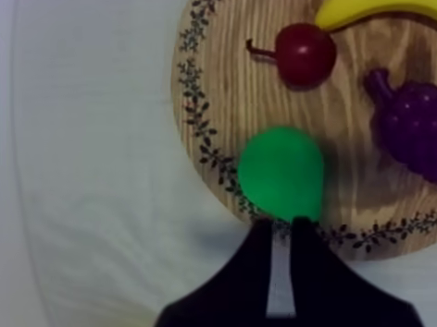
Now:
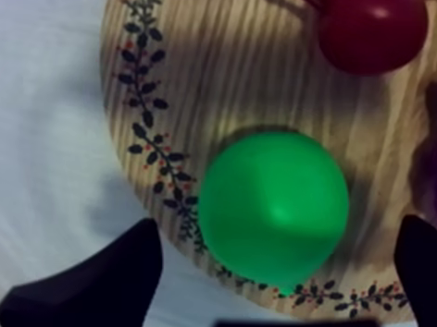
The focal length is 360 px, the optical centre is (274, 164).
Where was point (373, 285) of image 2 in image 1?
[375, 224]
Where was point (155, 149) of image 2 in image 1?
[214, 158]
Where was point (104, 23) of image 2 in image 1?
[172, 95]
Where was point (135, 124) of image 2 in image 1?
[201, 145]
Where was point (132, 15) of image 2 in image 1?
[186, 87]
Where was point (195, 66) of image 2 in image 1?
[227, 106]
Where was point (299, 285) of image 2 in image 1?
[322, 231]
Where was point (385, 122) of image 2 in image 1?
[344, 110]
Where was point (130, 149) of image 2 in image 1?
[200, 161]
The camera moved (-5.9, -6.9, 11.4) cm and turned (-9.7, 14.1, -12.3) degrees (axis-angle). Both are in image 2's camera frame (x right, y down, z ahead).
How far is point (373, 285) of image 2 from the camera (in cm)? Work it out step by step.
Match in image 1: (375, 224)
Lens distortion: too large to triangulate
Estimated depth ~ 21.4 cm
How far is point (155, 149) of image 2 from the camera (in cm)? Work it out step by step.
Match in image 1: (214, 158)
Lens distortion: too large to triangulate
Estimated depth ~ 17.8 cm
